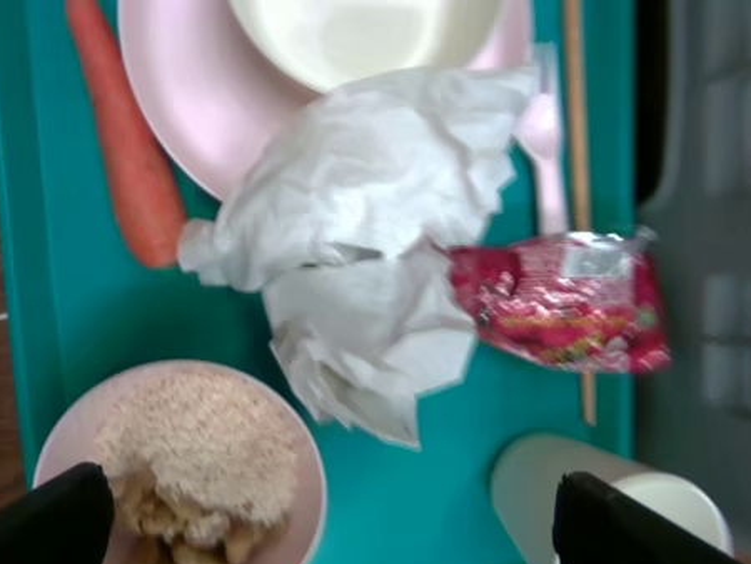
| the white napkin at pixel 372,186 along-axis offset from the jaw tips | 144 millimetres |
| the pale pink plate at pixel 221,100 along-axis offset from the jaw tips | 195 millimetres |
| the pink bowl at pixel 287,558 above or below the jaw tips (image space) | below |
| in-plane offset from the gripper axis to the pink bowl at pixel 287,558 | 21 millimetres left / 137 millimetres down |
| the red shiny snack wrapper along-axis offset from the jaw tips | 162 millimetres |
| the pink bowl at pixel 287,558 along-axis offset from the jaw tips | 96 millimetres |
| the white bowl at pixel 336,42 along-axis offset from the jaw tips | 214 millimetres |
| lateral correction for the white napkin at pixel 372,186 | 15 millimetres right |
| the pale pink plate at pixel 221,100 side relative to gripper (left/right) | left |
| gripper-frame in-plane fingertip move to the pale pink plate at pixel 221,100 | 53 millimetres left / 46 millimetres up |
